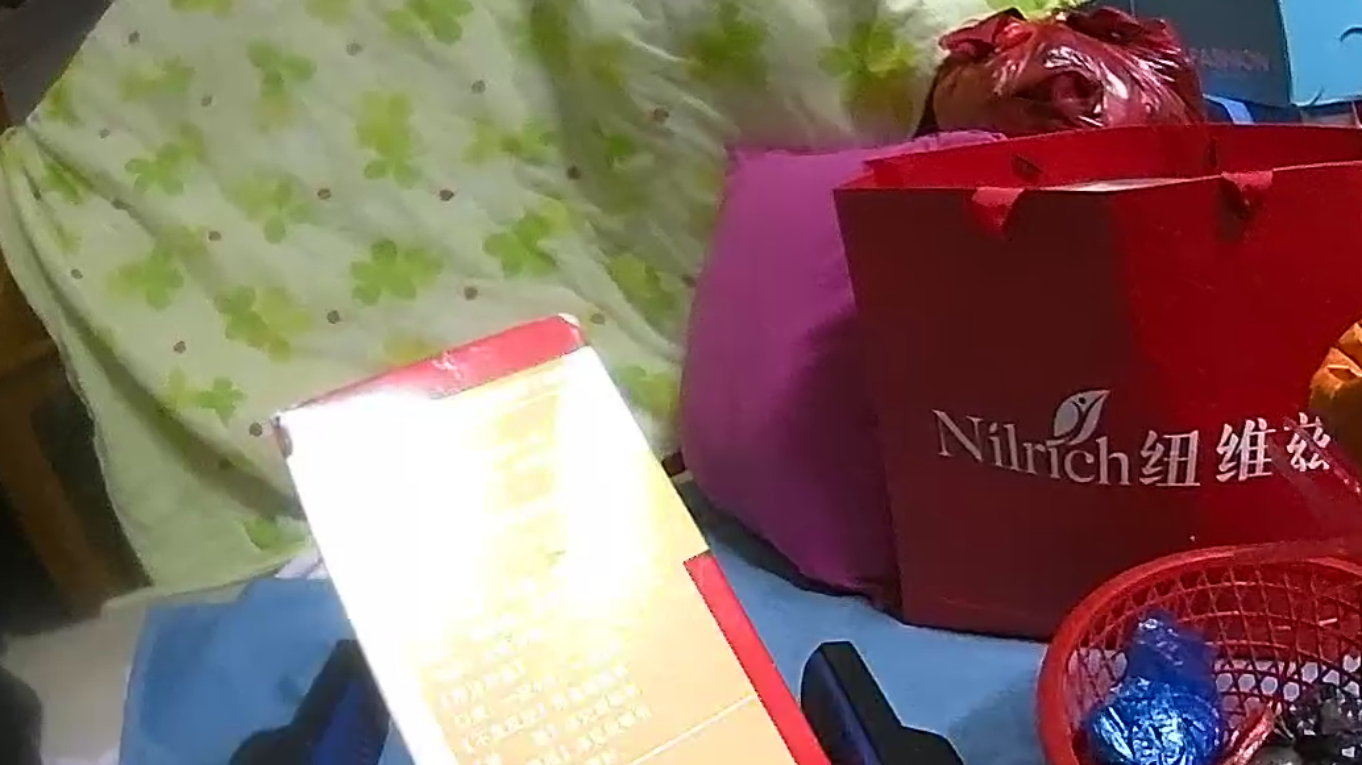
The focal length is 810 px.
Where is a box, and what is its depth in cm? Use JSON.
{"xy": [614, 753], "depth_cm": 9.1}
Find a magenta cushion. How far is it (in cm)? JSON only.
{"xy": [775, 420], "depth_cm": 63.6}
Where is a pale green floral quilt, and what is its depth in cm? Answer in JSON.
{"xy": [439, 70], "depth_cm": 105.0}
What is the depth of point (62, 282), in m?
0.996
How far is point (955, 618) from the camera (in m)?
0.528
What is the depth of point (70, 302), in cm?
100.7
